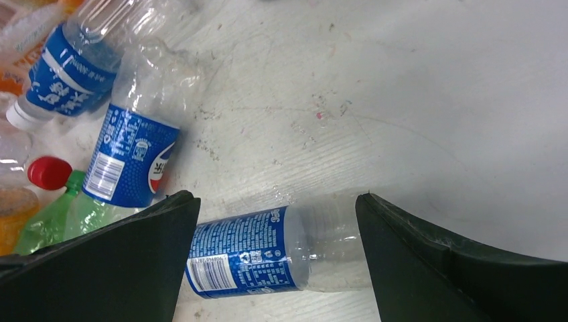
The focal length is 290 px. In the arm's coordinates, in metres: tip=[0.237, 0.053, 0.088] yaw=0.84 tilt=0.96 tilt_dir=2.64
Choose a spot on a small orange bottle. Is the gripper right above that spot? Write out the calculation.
Small orange bottle: at (18, 199)
Where the gripper would land: (311, 188)
Offset right in the picture ≈ -0.278 m
Offset up in the picture ≈ -0.012 m
Picture right, in the arm's axes = (cos(yaw), sin(yaw)) = (cos(0.84), sin(0.84)) = (0.667, 0.745)
Picture up, in the arm's axes = (-sin(yaw), cos(yaw)) = (-0.745, 0.667)
Move = offset right * picture right + offset up * picture up = -0.278 * (0.667, 0.745) + (-0.012) * (-0.745, 0.667) = (-0.176, -0.215) m
Goal = tip + move = (0.237, 0.053) + (-0.176, -0.215) = (0.061, -0.162) m
Distance to move = sqrt((-0.176)^2 + (-0.215)^2) = 0.278 m
Lined up (within 0.02 m)? 0.278 >= 0.02, so no
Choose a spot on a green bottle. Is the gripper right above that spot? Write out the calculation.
Green bottle: at (44, 228)
Where the gripper would land: (311, 188)
Offset right in the picture ≈ -0.234 m
Offset up in the picture ≈ -0.037 m
Picture right, in the arm's axes = (cos(yaw), sin(yaw)) = (cos(0.84), sin(0.84)) = (0.667, 0.745)
Picture up, in the arm's axes = (-sin(yaw), cos(yaw)) = (-0.745, 0.667)
Move = offset right * picture right + offset up * picture up = -0.234 * (0.667, 0.745) + (-0.037) * (-0.745, 0.667) = (-0.129, -0.199) m
Goal = tip + move = (0.237, 0.053) + (-0.129, -0.199) = (0.108, -0.146) m
Distance to move = sqrt((-0.129)^2 + (-0.199)^2) = 0.237 m
Lined up (within 0.02 m)? 0.237 >= 0.02, so no
